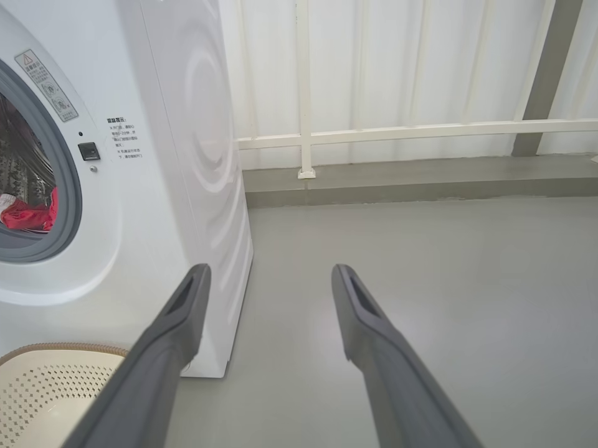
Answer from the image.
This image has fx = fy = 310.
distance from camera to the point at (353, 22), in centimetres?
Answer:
About 117.2 centimetres from the camera.
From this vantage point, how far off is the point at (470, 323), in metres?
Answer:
Roughly 0.716 metres.
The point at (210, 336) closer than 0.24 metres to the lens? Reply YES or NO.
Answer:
NO
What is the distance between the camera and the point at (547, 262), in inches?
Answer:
It's 35.4 inches away.
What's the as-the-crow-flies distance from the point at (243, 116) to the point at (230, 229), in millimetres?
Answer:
Straight line: 784 millimetres.
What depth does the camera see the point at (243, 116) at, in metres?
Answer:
Roughly 1.307 metres.
